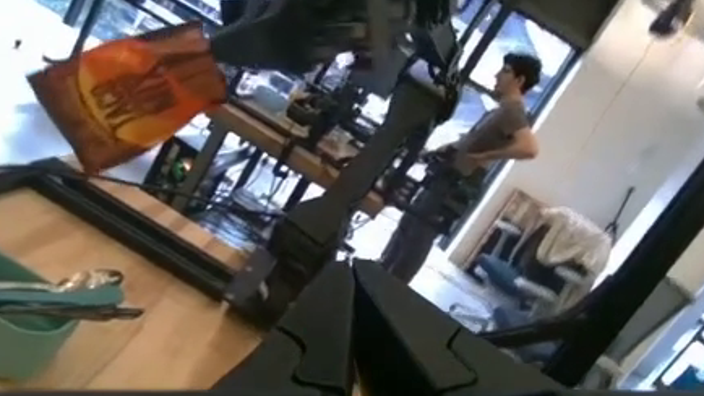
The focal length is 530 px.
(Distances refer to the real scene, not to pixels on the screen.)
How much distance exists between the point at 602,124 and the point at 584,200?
0.608 metres

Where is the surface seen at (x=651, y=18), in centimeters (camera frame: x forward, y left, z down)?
(408.8, -223.5, -134.6)

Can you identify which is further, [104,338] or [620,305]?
[620,305]

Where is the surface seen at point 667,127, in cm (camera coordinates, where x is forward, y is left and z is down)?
(417.8, -239.5, -54.0)

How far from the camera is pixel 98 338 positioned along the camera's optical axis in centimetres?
49.7

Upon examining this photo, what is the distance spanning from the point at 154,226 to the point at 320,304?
707mm

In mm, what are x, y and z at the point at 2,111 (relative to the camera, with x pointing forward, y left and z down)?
(2789, 1970, -489)

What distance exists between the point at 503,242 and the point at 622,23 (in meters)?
1.916

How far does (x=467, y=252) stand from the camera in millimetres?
4209

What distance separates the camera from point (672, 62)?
4.122 m

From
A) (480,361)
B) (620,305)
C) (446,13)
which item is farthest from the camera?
(620,305)

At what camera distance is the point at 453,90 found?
28.77 inches

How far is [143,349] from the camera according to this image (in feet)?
1.708

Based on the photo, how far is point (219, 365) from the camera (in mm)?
571

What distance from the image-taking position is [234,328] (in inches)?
25.64

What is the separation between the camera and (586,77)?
4193 mm

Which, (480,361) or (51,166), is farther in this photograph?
(51,166)

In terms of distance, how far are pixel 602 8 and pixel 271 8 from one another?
4570 millimetres

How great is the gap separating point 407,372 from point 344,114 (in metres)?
2.132

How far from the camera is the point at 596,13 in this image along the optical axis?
14.015 feet

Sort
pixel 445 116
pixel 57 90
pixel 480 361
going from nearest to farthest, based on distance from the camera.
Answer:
pixel 480 361 → pixel 57 90 → pixel 445 116

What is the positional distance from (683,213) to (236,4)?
550 millimetres

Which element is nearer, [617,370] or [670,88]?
[617,370]
